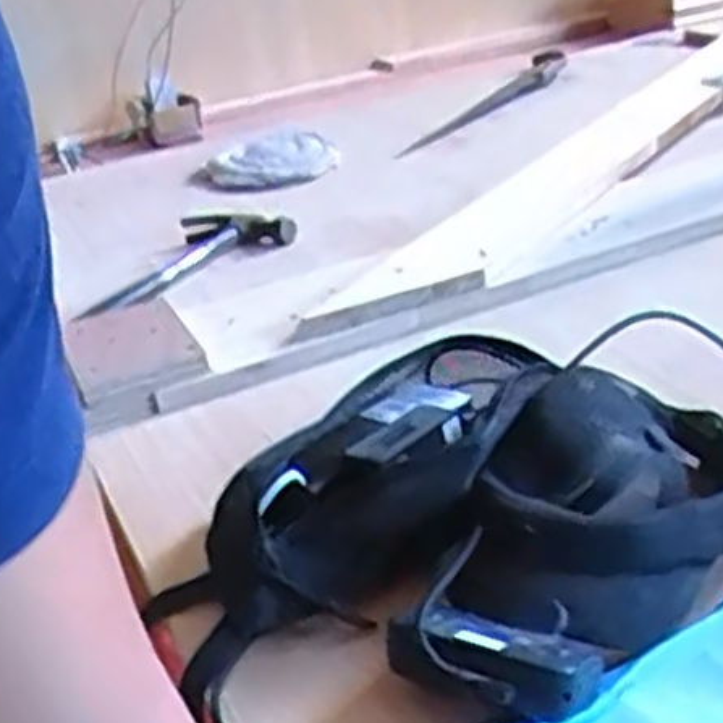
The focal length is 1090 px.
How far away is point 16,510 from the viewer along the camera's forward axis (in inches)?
11.34

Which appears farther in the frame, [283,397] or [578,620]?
[283,397]

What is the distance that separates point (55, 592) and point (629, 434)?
1.302 feet

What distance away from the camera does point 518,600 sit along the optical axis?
56.5cm

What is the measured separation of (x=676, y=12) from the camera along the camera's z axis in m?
2.319

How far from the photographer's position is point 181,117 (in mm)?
2219

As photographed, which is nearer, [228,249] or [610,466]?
[610,466]

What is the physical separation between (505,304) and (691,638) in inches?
18.90

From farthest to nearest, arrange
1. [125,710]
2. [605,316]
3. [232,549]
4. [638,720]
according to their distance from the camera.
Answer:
[605,316], [232,549], [638,720], [125,710]

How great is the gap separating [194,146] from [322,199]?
29.10 inches

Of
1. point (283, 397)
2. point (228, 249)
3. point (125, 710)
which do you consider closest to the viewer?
point (125, 710)

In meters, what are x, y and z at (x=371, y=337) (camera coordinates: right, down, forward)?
(0.008, -0.021, 0.923)

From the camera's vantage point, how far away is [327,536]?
62.8cm

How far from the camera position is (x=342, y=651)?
1.976 ft

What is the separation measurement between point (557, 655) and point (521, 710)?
31mm

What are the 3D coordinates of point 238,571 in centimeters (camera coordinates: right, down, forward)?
(-6.9, 11.8, 61.0)

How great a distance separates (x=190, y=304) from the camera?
1064 mm

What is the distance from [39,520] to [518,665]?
0.284 metres

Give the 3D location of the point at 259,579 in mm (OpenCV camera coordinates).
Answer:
(-57, 121, 605)

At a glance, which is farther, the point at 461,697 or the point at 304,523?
the point at 304,523

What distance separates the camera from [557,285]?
3.383 feet

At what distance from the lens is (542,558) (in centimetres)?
56.4

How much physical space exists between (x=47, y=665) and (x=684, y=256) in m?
0.789
